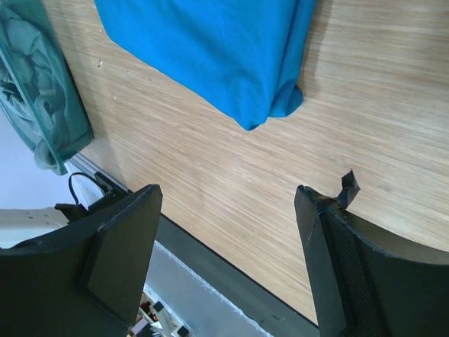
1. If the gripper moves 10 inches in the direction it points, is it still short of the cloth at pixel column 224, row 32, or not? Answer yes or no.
no
